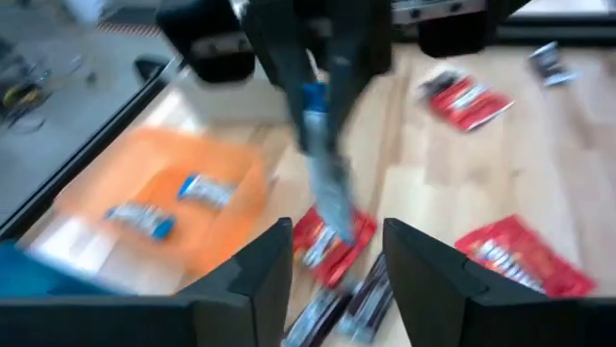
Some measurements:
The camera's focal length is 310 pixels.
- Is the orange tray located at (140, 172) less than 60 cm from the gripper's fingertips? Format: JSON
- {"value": true}
